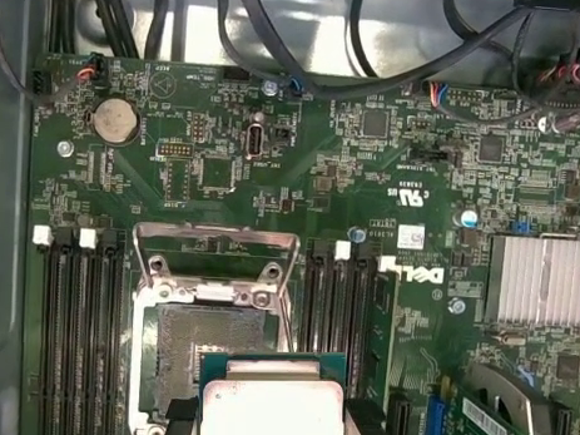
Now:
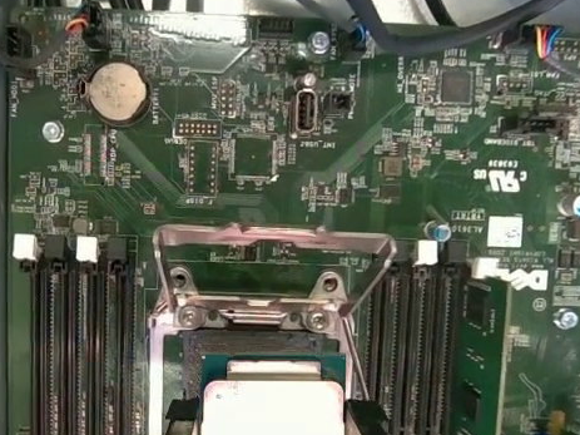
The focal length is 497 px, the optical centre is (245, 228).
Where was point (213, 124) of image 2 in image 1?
[187, 147]
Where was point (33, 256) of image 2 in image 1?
[47, 242]
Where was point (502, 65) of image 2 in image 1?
[412, 108]
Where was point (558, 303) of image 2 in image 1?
[451, 294]
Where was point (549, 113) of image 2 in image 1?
[447, 146]
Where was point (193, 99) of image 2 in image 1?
[172, 127]
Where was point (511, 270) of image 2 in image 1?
[415, 267]
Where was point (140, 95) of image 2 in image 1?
[132, 124]
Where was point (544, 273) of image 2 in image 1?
[441, 270]
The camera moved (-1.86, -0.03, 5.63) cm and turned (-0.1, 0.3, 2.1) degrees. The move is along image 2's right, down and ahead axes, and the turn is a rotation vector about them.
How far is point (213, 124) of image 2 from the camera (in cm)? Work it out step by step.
Same point in image 1: (187, 147)
Lens distortion: small
Corrected for the turn = (187, 147) rotated by (0.1, -0.3, -2.1) degrees = (181, 148)
Disparity in x = 181 - 213 = -32 px
Pixels from centre = 181 - 245 = -64 px
Depth = (focal length × move right - pixels from centre × move ahead) / disparity = (497 × (-1.86) - (-64) × 5.63) / (-32) = (-924.42 - (-360.32)) / (-32) = -564.1 / (-32) = 17.6 cm
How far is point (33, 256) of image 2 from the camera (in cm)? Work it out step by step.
Same point in image 1: (47, 242)
Lens distortion: small
Corrected for the turn = (47, 242) rotated by (0.1, -0.3, -2.1) degrees = (45, 248)
Disparity in x = 45 - 33 = 12 px
Pixels from centre = 45 - 245 = -200 px
Depth = (focal length × move right - pixels from centre × move ahead) / disparity = (497 × (-1.86) - (-200) × 5.63) / 12 = (-924.42 - (-1126)) / 12 = 201.58 / 12 = 16.8 cm
